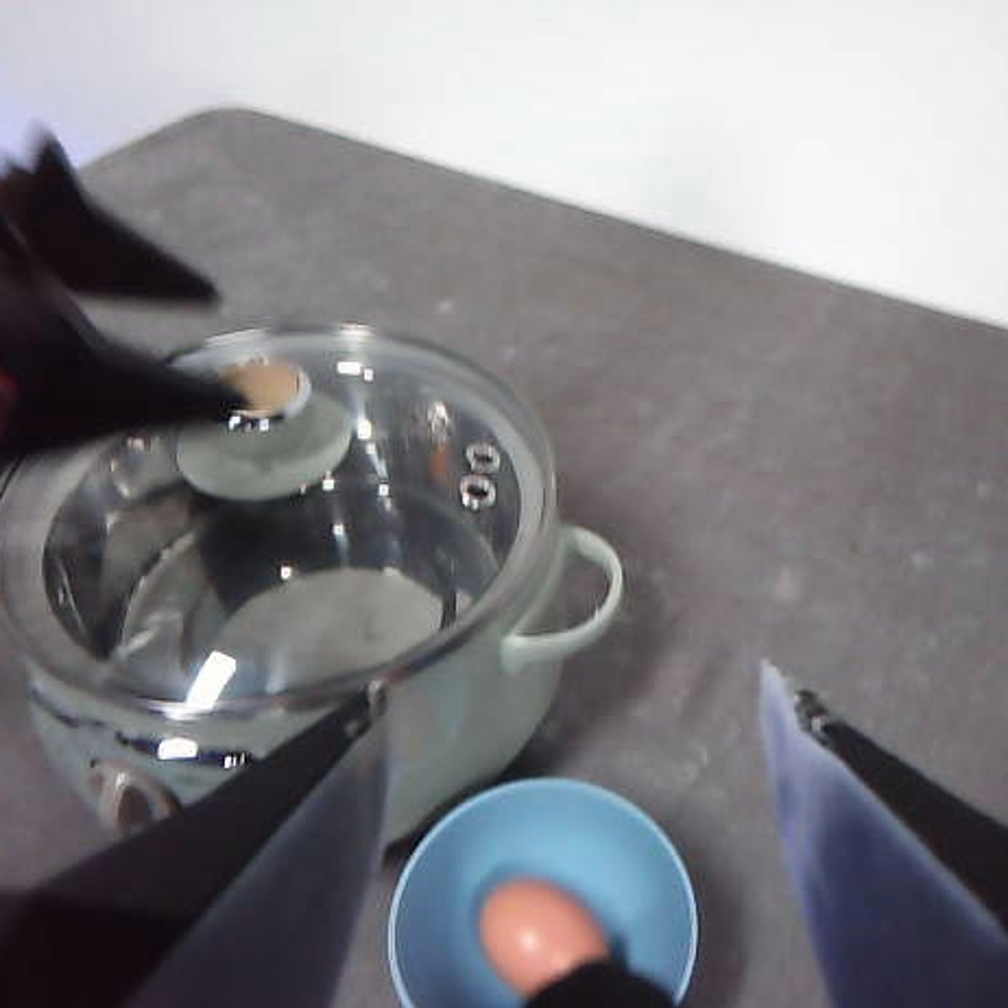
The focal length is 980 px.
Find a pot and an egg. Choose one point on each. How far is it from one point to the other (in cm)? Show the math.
Pot: pixel (356, 544), depth ~ 54.2 cm
Egg: pixel (540, 932), depth ~ 39.9 cm
Offset across the image ~ 18.8 cm
Depth offset = 54.2 - 39.9 = 14.3 cm
Total distance = sqrt(offset across the image**2 + depth offset**2) = sqrt(18.8**2 + 14.3**2) = 23.6 cm
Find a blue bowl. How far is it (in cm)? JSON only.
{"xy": [564, 830], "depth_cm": 43.5}
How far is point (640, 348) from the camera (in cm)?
75.1
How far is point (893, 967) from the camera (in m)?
0.094
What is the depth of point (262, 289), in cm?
79.2
